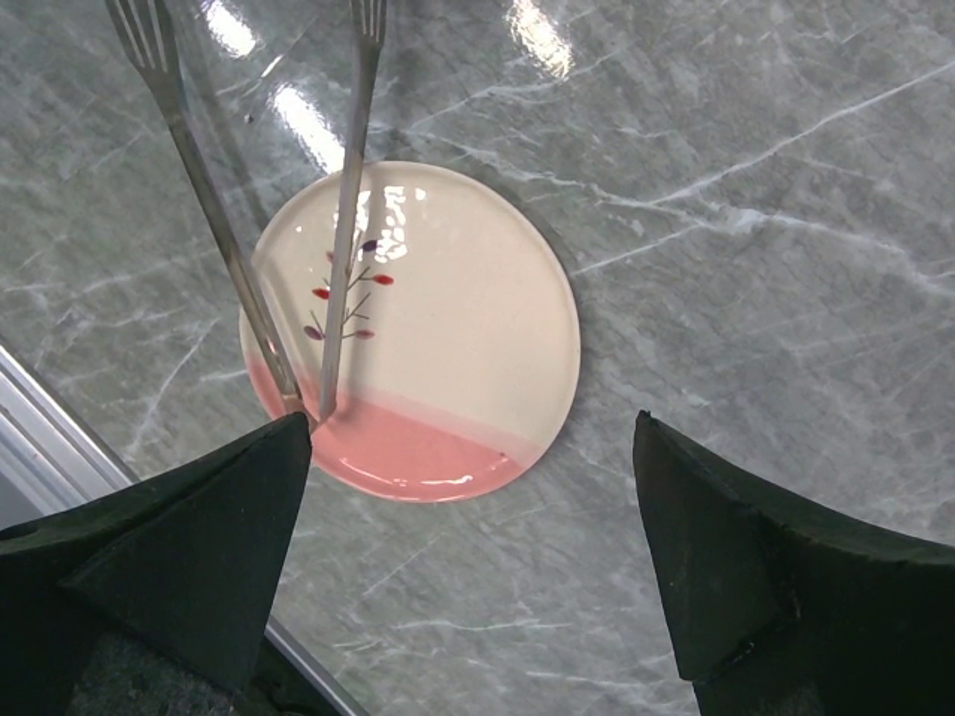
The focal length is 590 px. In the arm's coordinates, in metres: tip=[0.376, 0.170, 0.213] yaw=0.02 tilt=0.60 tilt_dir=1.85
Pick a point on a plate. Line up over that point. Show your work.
Plate: pixel (463, 343)
Where the gripper would land: (541, 289)
Offset right in the image ≈ -0.045 m
Offset up in the image ≈ -0.034 m
Image right, in the arm's axes = (cos(yaw), sin(yaw)) = (cos(0.02), sin(0.02)) = (1.000, 0.020)
Image up, in the arm's axes = (-sin(yaw), cos(yaw)) = (-0.020, 1.000)
Move = offset right × image right + offset up × image up = -0.045 × (1.000, 0.020) + (-0.034) × (-0.020, 1.000) = (-0.044, -0.035) m
Target = tip + move = (0.376, 0.170) + (-0.044, -0.035) = (0.332, 0.135) m
Distance to move = √((-0.044)² + (-0.035)²) = 0.056 m
Lined up before moving (within 0.02 m)? 0.056 ≥ 0.02, so no
